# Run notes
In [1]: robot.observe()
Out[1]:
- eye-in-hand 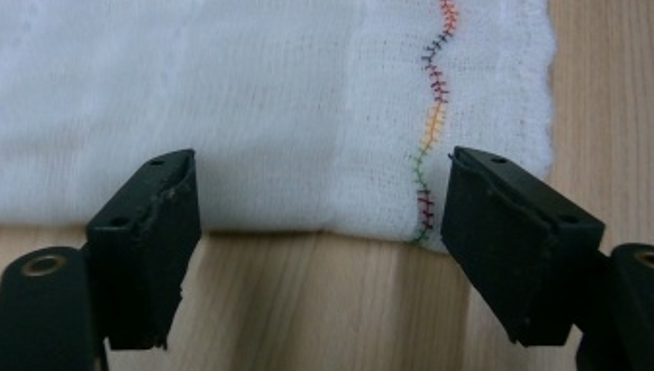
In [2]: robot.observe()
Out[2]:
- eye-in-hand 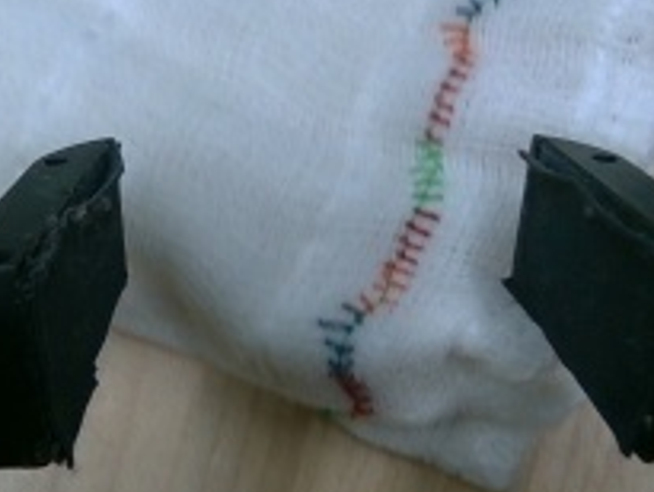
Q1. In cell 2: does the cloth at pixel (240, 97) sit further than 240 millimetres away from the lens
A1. no

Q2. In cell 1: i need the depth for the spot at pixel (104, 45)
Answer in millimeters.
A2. 126 millimetres

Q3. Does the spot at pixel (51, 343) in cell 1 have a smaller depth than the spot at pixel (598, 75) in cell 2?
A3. yes

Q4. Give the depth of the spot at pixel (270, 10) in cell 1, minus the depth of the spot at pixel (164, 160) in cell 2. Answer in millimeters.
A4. 24 millimetres

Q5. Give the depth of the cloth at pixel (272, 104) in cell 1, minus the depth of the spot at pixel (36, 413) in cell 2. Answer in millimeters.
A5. 47 millimetres

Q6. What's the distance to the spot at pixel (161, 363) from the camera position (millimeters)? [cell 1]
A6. 97 millimetres

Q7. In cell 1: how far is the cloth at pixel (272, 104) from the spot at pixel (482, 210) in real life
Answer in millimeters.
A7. 63 millimetres

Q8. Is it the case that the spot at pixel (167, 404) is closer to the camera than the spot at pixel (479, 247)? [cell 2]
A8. no

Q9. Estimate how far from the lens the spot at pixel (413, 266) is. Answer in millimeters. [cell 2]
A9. 104 millimetres

